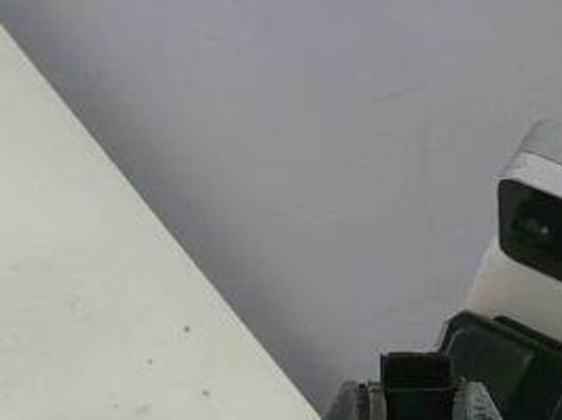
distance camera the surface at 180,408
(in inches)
Looks like 26 inches.
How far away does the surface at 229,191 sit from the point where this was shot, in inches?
Roughly 32 inches from the viewpoint.
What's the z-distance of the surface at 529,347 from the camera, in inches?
Approximately 9 inches.
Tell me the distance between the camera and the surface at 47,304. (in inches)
24 inches or so.
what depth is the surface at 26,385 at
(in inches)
About 22 inches from the camera.
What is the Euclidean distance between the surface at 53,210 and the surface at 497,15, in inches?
Close to 15 inches.
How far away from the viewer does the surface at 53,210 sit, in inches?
The surface at 53,210 sits about 27 inches away.
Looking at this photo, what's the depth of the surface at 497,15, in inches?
Depth: 27 inches.
